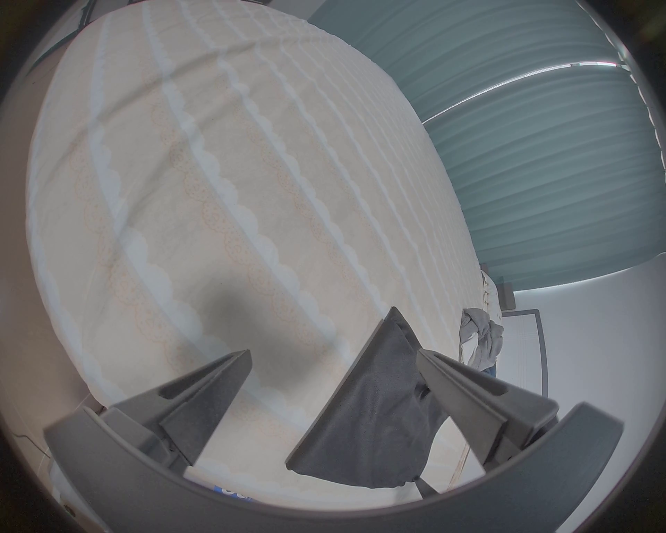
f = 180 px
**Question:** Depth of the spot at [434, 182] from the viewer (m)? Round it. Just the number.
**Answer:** 0.57

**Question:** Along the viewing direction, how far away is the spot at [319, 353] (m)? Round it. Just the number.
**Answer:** 0.15

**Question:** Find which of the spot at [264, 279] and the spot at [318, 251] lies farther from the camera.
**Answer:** spot at [318, 251]

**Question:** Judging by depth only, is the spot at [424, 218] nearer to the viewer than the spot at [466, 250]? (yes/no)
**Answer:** Yes

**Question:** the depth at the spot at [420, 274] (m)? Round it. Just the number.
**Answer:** 0.31

